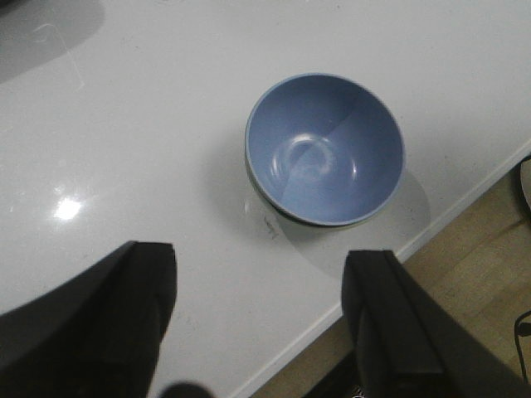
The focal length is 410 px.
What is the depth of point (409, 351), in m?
0.076
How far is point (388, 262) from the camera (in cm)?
10.4
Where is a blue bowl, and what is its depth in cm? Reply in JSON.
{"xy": [325, 157], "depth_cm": 38.6}
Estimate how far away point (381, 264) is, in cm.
10.3
